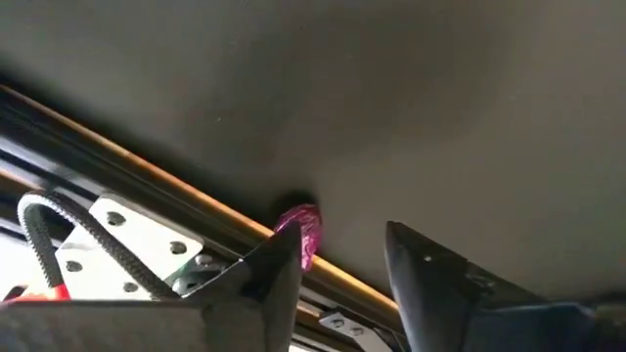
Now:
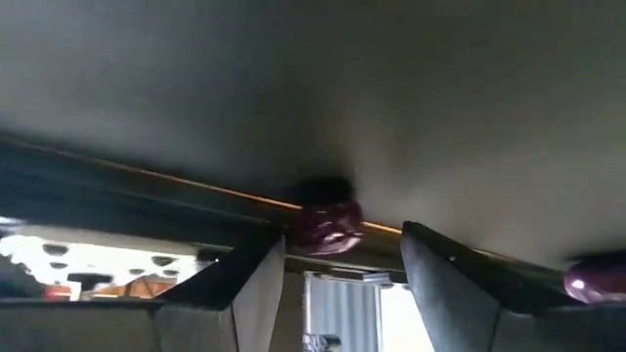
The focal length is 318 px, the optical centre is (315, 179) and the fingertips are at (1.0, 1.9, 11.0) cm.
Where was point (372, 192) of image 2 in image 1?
[328, 212]
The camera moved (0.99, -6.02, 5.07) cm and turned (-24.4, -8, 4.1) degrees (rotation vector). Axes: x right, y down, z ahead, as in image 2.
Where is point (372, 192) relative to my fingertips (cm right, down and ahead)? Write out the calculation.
Same point in image 1: (328, 212)
Lens distortion: small
Without the rotation = (328, 212) rotated by (24.4, 8, -4.1) degrees = (373, 69)
Disparity in y = 69 - 192 = -123 px
Pixels from centre = 69 - 179 = -110 px
Depth = (focal length * move down - pixels from centre * move ahead) / disparity = (318 * (-6.02) - (-110) * 5.07) / (-123) = (-1914.36 - (-557.7)) / (-123) = -1356.66 / (-123) = 11.0 cm
Right of the camera = (x - centre x) * depth / focal length = (372 - 315) * 11.0 / 318 = 2.0 cm
Down from the camera = (y - centre y) * depth / focal length = (192 - 179) * 11.0 / 318 = 0.4 cm
From the fingertips = (right, down, depth) - fingertips = (2.0, 0.4, 11.0) - (1.0, 1.9, 11.0) = (1.0, -1.5, 0.0) cm
Between the fingers? maybe
